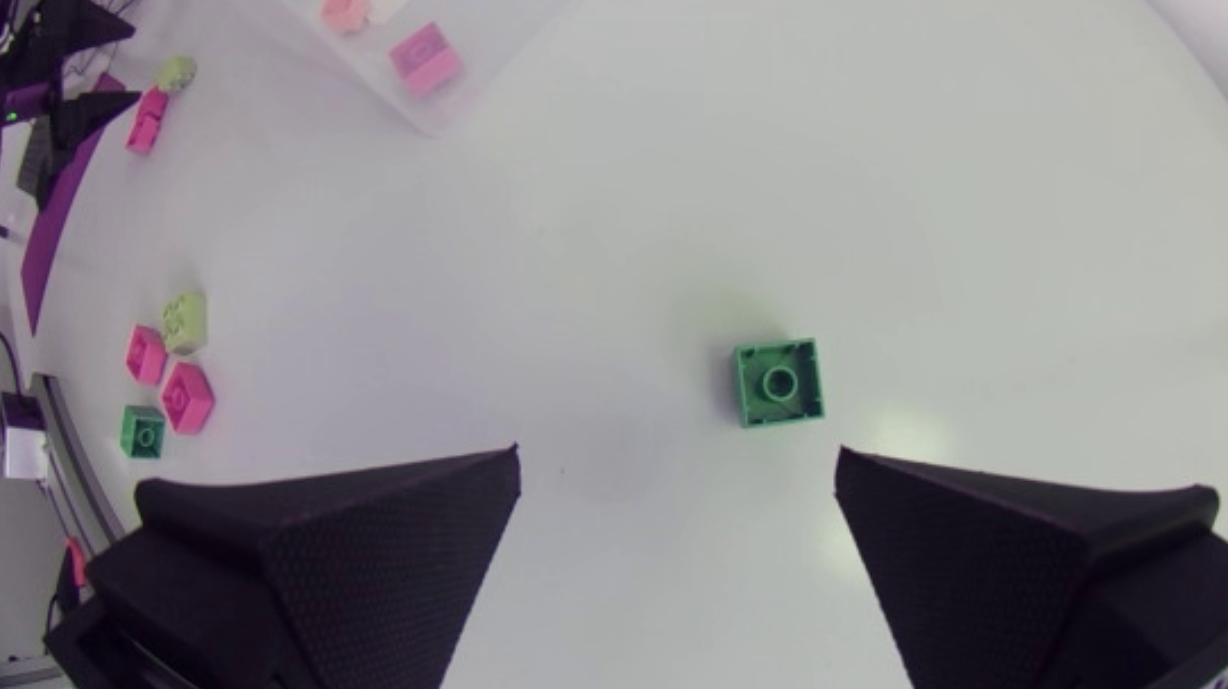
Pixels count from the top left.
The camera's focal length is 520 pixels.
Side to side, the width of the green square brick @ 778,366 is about 3 cm.
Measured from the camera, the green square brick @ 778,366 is 21 cm away.
